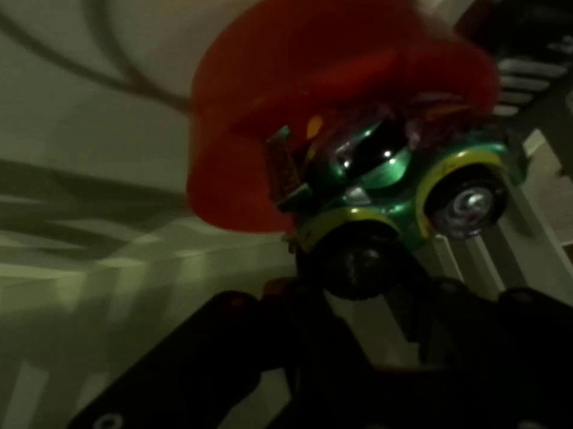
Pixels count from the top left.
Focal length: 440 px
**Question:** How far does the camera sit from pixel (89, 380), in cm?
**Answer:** The camera depth at pixel (89, 380) is 28.4 cm.

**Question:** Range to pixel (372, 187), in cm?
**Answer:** The range from the camera to pixel (372, 187) is 13.4 cm.

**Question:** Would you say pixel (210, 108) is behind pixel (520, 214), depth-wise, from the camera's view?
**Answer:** No

